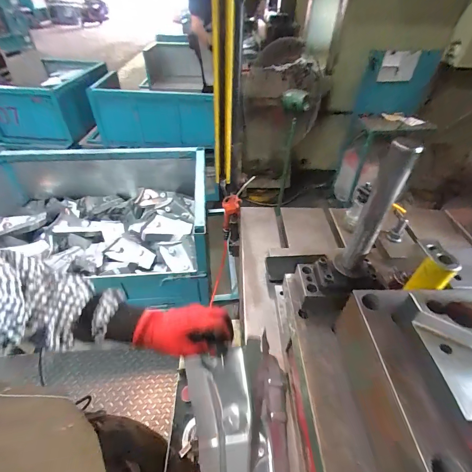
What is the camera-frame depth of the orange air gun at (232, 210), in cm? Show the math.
Edge pixels: (232, 194), (227, 230)
Physical size parallel to the image plane ≈ 12.7 cm
Apparent size = √((232 − 227)² + (230 − 194)²) = 36 px
Focal length ≈ 270 px
Depth = focal length × physical size ÷ apparent size = 270 × 12.7 ÷ 36 = 95.2 cm
